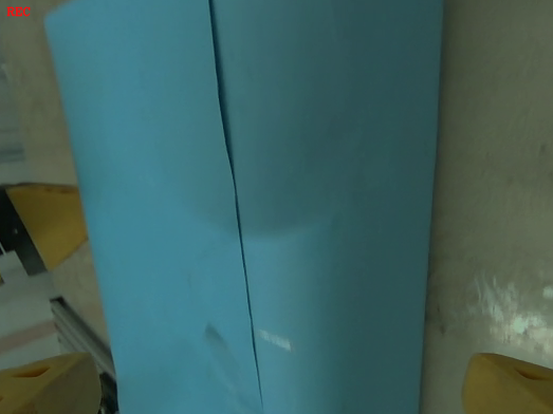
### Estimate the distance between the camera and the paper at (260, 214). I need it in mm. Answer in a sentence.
The depth of the paper at (260, 214) is 113 mm.

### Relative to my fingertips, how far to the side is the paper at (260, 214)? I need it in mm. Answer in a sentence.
The lateral move that lines the hand up with the paper at (260, 214) is 6 mm to the left.

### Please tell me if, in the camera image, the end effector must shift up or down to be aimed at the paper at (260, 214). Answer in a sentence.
To line up on the paper at (260, 214), the camera view shows the gripper should go up.

